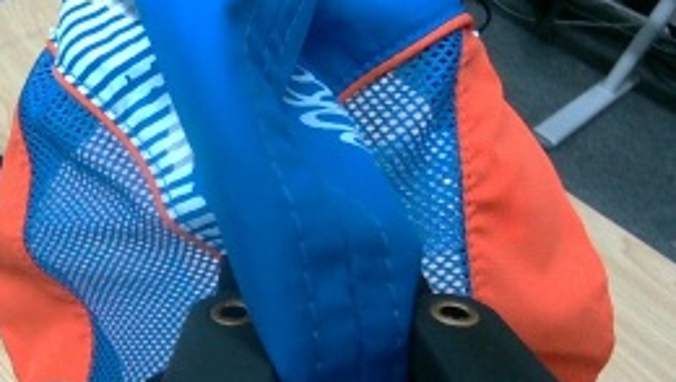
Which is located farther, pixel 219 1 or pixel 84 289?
pixel 84 289

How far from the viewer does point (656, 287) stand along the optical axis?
50.2 cm

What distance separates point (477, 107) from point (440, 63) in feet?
0.036

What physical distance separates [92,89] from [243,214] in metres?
0.053

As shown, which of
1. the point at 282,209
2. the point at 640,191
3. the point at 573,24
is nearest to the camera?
the point at 282,209

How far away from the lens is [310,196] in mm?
72

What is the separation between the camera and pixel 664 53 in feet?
6.560

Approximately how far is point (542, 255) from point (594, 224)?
18.23 inches

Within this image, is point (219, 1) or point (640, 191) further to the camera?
point (640, 191)

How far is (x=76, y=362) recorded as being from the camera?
117mm

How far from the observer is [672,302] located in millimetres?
494

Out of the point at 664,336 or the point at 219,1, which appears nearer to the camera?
the point at 219,1

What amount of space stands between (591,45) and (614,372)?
1.751 metres

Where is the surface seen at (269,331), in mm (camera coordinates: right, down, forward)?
(-9, 17, 69)

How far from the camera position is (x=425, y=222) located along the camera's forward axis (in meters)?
0.102

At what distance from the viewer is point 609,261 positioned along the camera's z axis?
0.511m

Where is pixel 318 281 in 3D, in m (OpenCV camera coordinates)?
(-0.003, 0.011, 0.070)

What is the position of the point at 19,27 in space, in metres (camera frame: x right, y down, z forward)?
(-0.343, -0.178, 0.569)

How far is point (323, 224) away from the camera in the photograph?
0.072 m

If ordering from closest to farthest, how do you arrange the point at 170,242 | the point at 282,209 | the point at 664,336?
the point at 282,209 → the point at 170,242 → the point at 664,336

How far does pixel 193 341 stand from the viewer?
0.226ft

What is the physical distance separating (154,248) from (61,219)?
0.080ft

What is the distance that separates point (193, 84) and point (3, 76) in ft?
1.792
